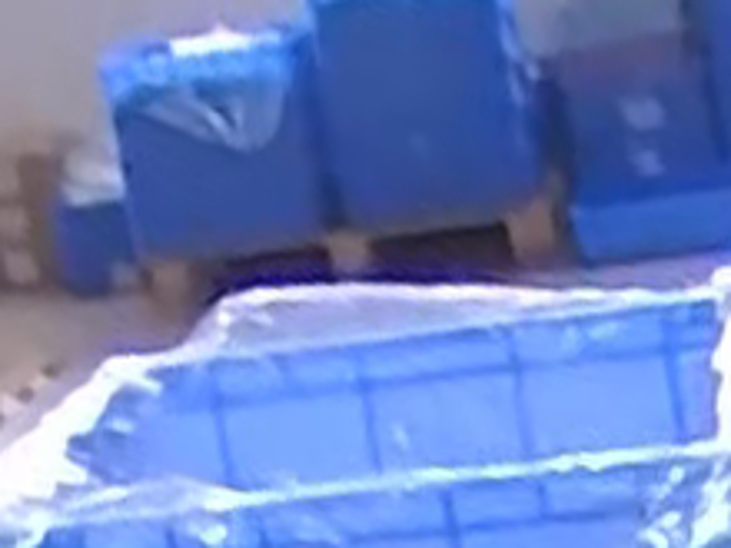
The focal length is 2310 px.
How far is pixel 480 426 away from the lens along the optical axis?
1447 millimetres

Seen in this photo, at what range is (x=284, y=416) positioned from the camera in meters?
1.459

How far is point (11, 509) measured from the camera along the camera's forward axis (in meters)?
1.188

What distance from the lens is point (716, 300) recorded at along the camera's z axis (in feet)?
4.319

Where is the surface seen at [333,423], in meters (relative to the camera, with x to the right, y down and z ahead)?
(-0.020, 0.095, 1.468)

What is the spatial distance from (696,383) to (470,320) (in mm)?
146

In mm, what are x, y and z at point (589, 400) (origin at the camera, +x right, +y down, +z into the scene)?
(137, 77, 1411)

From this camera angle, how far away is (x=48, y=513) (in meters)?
1.177

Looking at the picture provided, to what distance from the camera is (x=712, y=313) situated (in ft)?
4.355

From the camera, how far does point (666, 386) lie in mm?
1368

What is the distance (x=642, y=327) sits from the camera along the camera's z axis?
4.476ft

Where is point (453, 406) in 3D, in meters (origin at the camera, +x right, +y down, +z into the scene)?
(0.055, 0.082, 1.433)

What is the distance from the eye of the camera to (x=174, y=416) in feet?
4.761
